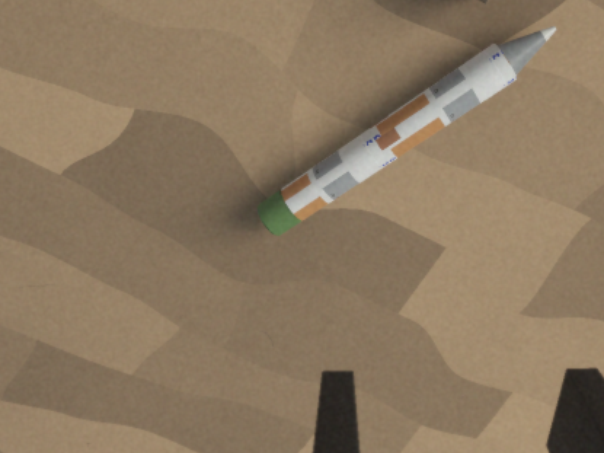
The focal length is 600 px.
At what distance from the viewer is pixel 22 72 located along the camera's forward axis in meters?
0.241

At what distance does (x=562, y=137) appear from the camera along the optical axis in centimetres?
25.1

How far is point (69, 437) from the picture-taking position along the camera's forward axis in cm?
33.5

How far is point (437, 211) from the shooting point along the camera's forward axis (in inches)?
10.54

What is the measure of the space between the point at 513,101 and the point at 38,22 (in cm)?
19.0

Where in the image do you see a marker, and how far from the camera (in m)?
(400,131), 0.234 m

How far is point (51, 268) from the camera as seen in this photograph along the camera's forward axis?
28.3cm

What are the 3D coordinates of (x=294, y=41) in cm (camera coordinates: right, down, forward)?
(-0.3, -7.2, 23.4)

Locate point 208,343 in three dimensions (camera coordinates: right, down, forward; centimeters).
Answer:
(-4.7, 5.9, 30.3)

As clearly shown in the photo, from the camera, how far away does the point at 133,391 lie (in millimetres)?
318

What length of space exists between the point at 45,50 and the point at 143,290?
0.115m

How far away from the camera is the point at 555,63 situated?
23.7 centimetres

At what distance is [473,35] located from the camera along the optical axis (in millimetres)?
232

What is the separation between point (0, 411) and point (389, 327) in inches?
8.46

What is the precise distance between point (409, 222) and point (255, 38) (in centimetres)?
10.5
